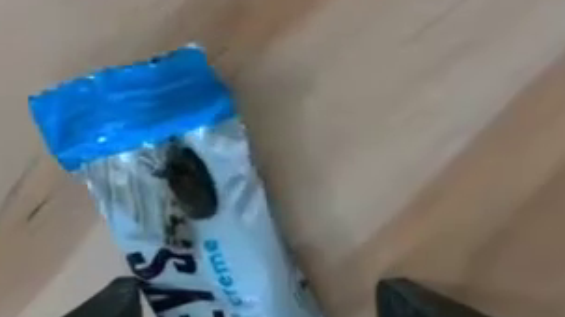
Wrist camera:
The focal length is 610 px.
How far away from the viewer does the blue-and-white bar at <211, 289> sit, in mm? Its depth is about 93 millimetres.
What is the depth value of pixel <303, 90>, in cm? The depth is 9 centimetres.
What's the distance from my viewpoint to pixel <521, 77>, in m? It's 0.09 metres away.
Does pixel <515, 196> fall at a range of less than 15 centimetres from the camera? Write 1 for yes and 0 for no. 1
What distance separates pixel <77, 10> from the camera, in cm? Roughly 9 centimetres from the viewpoint.
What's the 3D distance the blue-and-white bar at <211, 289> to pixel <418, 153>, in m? Somewhere around 0.04 metres.
